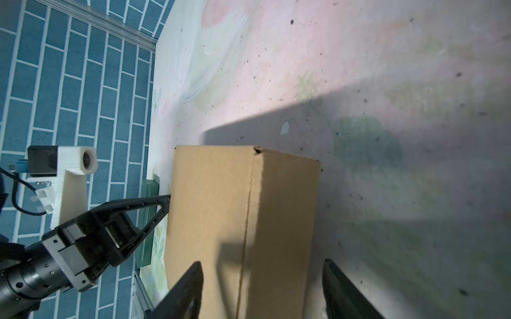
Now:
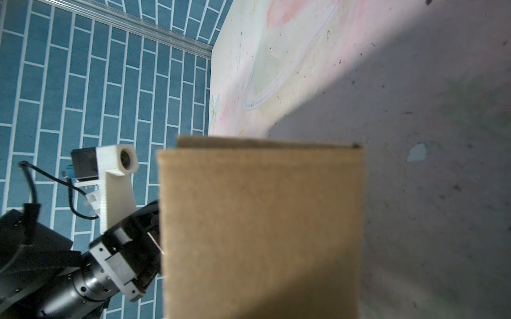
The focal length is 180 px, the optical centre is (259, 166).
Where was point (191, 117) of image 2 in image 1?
[131, 111]
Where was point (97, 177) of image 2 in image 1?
moved
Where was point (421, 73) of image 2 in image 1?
[288, 71]
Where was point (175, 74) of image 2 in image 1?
[112, 63]
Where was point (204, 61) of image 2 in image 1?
[147, 53]
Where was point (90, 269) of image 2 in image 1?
moved
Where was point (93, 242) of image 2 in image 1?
moved
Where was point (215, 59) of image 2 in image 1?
[159, 52]
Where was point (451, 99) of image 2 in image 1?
[300, 89]
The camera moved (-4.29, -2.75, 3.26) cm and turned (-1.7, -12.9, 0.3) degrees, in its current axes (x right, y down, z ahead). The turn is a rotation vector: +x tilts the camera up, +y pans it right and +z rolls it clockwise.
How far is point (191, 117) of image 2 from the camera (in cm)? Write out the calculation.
Match in image 1: (131, 111)
Lens distortion: small
Without the rotation = (131, 111) rotated by (1.7, 12.9, -0.3) degrees = (183, 113)
Parallax in x = 183 - 191 = -8 px, too small to triangulate
Depth ≈ 64.8 cm
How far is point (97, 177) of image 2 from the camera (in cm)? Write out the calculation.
Match in image 1: it moved, so can't triangulate
Depth ≈ 18.3 cm
